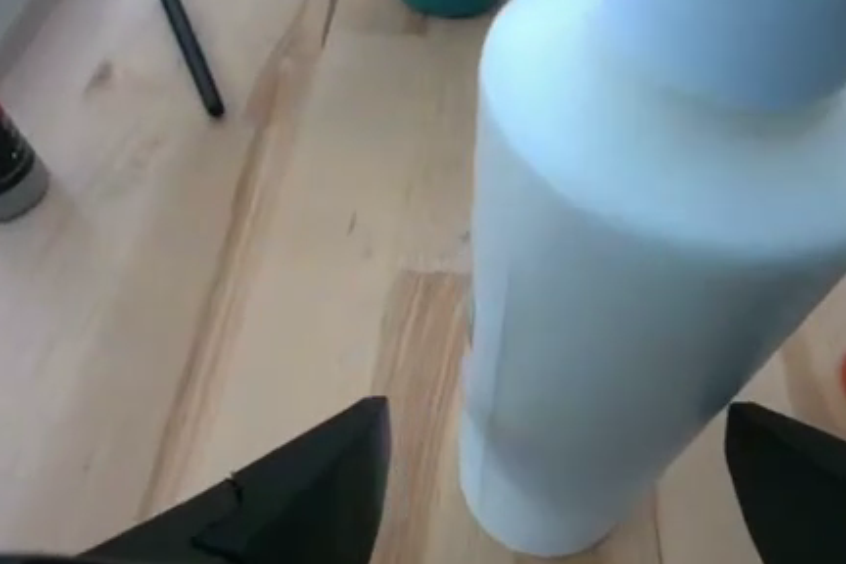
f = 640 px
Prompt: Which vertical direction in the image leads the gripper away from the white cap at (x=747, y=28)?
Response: down

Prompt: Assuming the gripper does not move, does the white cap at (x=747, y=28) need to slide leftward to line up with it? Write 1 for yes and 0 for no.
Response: 1

